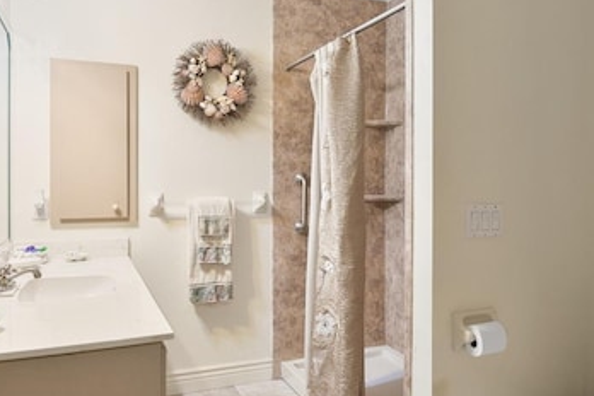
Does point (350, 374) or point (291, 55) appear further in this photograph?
point (291, 55)

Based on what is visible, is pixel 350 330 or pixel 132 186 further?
pixel 132 186

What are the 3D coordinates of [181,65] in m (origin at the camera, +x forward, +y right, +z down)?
(2.86, -0.62, -0.73)

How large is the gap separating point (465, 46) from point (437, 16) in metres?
0.15

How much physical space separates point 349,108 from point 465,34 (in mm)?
717

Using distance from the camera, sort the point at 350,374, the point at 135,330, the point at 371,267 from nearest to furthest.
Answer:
the point at 135,330 < the point at 350,374 < the point at 371,267

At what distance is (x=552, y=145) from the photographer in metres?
1.93

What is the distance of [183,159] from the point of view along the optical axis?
2.93 metres

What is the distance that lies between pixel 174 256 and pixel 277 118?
97 cm

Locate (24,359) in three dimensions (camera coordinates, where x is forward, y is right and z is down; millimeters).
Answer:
(1329, -644, 381)

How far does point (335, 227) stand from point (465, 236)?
70 centimetres

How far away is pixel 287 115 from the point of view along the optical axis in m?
3.10

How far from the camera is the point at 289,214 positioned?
3.15 m

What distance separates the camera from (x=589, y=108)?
2.01m

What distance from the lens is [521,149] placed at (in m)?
1.87

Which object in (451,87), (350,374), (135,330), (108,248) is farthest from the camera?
(108,248)

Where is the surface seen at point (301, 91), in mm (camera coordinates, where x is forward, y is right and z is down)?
(3109, 34, -645)

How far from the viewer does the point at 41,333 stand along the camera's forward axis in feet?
4.75

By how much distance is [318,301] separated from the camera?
2.51 m

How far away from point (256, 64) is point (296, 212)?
2.98 ft

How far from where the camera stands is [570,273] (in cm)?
200

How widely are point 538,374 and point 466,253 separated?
59cm

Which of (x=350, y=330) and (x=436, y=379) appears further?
(x=350, y=330)
